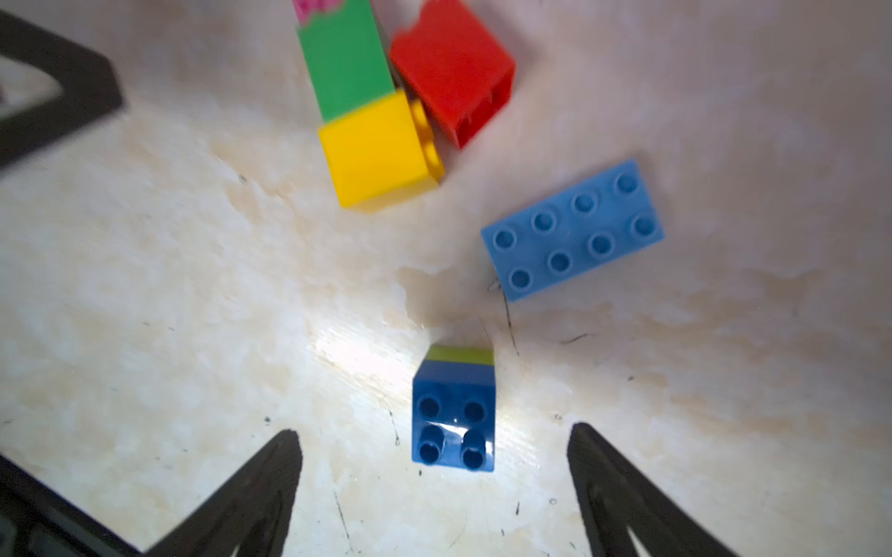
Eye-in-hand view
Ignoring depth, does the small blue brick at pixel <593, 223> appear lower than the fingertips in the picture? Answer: no
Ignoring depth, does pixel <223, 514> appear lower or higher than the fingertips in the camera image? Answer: lower
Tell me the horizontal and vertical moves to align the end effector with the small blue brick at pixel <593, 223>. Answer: right 2.4in, up 1.9in
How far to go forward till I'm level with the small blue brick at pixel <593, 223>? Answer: 2.2in
